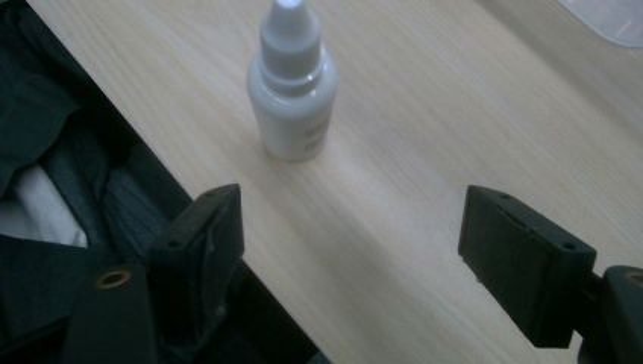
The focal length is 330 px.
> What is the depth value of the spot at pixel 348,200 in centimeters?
About 15.0 cm from the camera.
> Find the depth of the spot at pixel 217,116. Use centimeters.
Maybe 15.5 cm.
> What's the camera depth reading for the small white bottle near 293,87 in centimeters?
Roughly 9.8 cm from the viewpoint.
